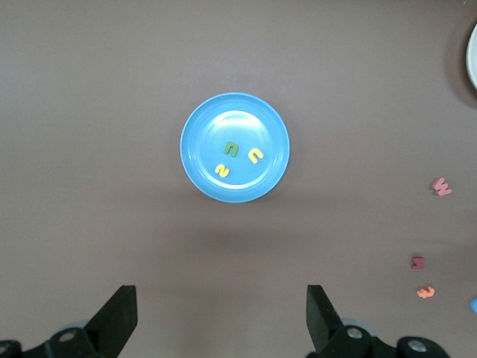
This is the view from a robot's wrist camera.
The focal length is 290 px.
Q1. Teleop check — nudging the hand 0.2m forward, would it still be short of the blue plate at 234,139?
A1. Yes.

Q2. In the camera's picture, would you move the gripper up or down to point at the blue plate at 234,139? Tell me briefly.
A2. Up in the wrist-cam view.

